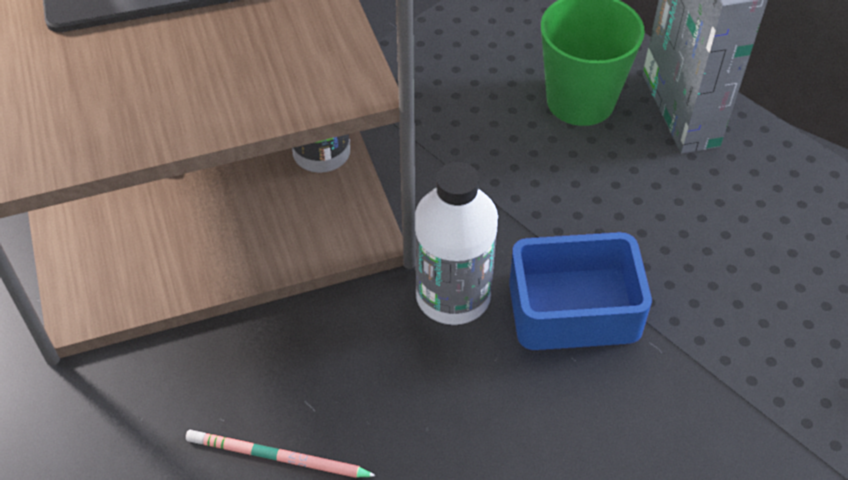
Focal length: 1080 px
Q: Does the gap between the lens and the pen located at x=276, y=454 exceed 40 centimeters?
A: Yes.
Q: Work out how far the bottle located at x=455, y=246 is from the camera's viewpoint. Reply in plain English.
A: The bottle located at x=455, y=246 sits about 77.4 centimeters away.
Q: Quick one: depth of the point at x=639, y=6? Reply in plain English.
A: Approximately 132.4 centimeters.
Q: Need depth of the tray located at x=578, y=286 from the camera. Reply in plain English.
A: 87.1 centimeters.
Q: Please estimate how far the point at x=255, y=224 lies from the tray located at x=578, y=286. Reply in plain English.
A: Just about 27.1 centimeters.
Q: Please report the distance between the lens and the cup located at x=593, y=40. Reply in plain English.
A: I'd estimate 98.7 centimeters.
Q: How far away does the point at x=14, y=253 sit from the point where this was shot? Reply in plain English.
A: Roughly 89.7 centimeters from the viewpoint.
